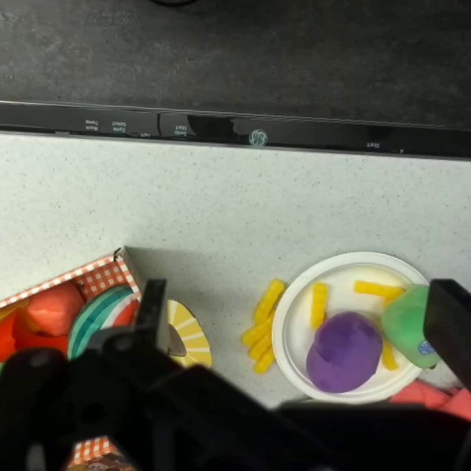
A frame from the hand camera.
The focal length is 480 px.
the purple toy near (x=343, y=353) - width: 6.3 cm
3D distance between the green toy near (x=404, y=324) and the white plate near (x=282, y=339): 12.1 cm
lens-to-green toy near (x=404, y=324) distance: 45.7 cm
